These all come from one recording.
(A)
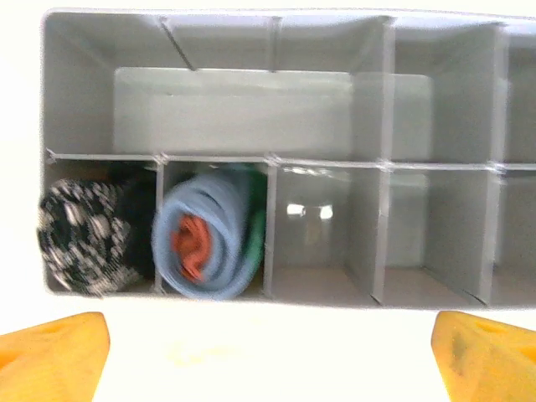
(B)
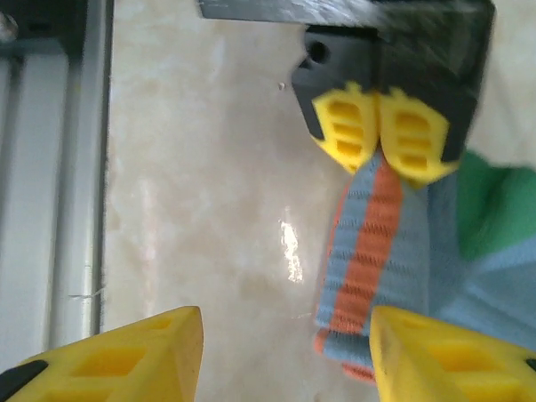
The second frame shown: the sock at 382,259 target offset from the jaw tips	right: 3.2 centimeters, up: 0.1 centimeters and forward: 2.7 centimeters
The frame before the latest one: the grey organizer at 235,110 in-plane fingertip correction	left: 2.5 centimeters and up: 2.8 centimeters
